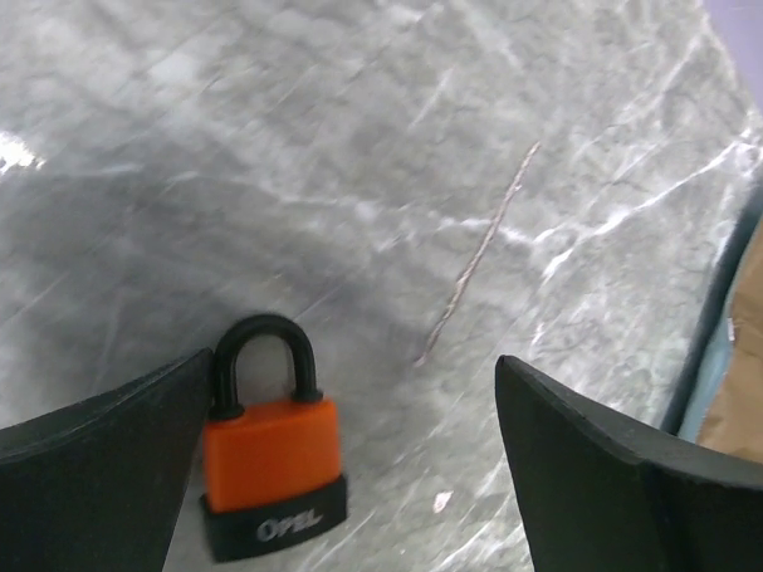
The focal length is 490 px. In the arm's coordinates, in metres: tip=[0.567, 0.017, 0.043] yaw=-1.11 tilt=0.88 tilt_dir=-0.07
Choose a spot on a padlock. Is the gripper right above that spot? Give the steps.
Padlock: at (274, 440)
Going straight down, the gripper lands at: (316, 345)
Gap right in the picture ≈ -0.022 m
Gap up in the picture ≈ -0.022 m
Picture right, in the arm's axes = (cos(yaw), sin(yaw)) = (cos(-1.11), sin(-1.11)) = (0.445, -0.896)
Picture up, in the arm's axes = (-sin(yaw), cos(yaw)) = (0.896, 0.445)
Move = gap right × picture right + gap up × picture up = -0.022 × (0.445, -0.896) + (-0.022) × (0.896, 0.445) = (-0.030, 0.010) m
Target = tip + move = (0.567, 0.017) + (-0.030, 0.010) = (0.537, 0.027) m
Distance to move = √((-0.030)² + 0.010²) = 0.032 m
Lined up (within 0.02 m)? 0.032 ≥ 0.02, so no
